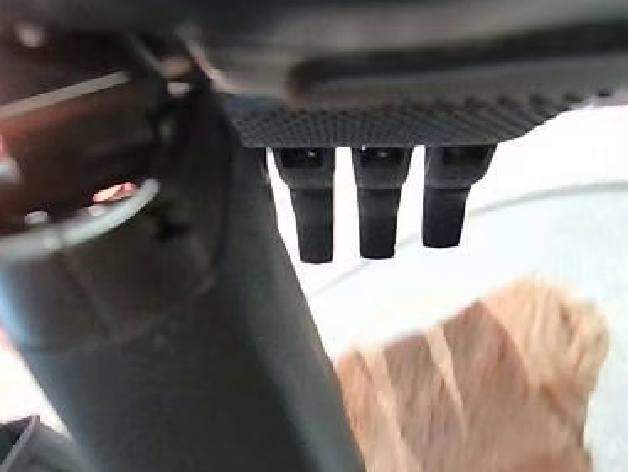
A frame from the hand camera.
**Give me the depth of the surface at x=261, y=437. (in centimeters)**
7.2cm

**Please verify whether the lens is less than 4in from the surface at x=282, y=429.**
yes

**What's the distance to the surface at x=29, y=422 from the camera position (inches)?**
33.3in

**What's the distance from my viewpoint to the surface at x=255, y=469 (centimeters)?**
7.3cm

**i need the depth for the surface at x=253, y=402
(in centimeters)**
7.1cm

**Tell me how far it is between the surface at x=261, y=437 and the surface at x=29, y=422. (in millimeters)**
949mm

